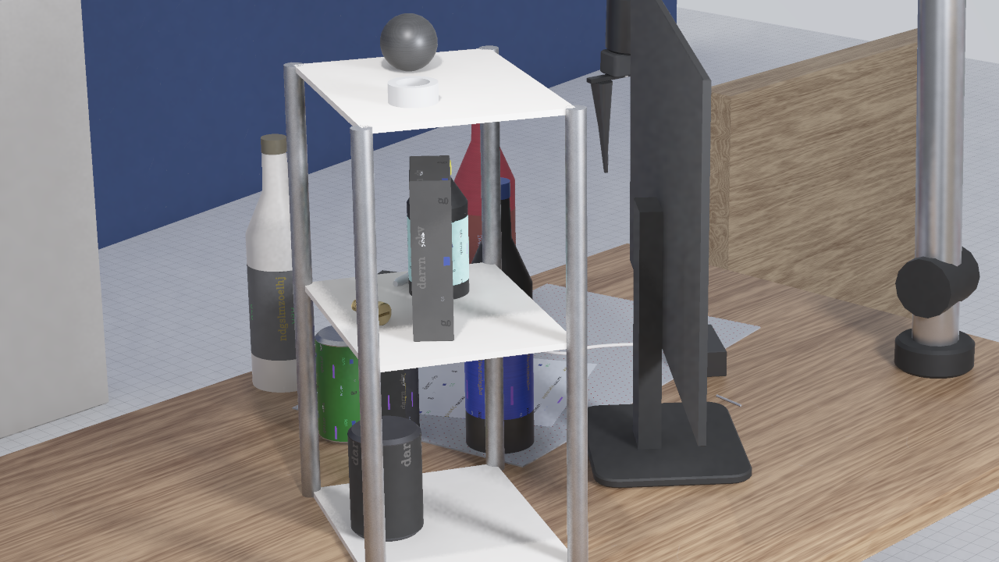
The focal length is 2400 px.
The monitor at pixel (667,278) sits 2.5 meters from the camera.
For the spot at (5,48) versus the ball at pixel (408,42), the deeper object is the spot at (5,48).
Of the two, the can at pixel (396,478) and the spot at (262,254), the farther is the spot at (262,254).
Looking through the camera, the spot at (586,57) is about 7.5 meters away.
Of the two, the box at pixel (431,248) and the spot at (421,402), the farther is the spot at (421,402).
In the real scene, the spot at (579,379) and the monitor at pixel (667,278) are separated by 0.3 meters, point to point.
The scene depth at the spot at (579,379) is 2.3 meters.
From where the picture was taken, the spot at (349,459) is about 2.4 meters away.
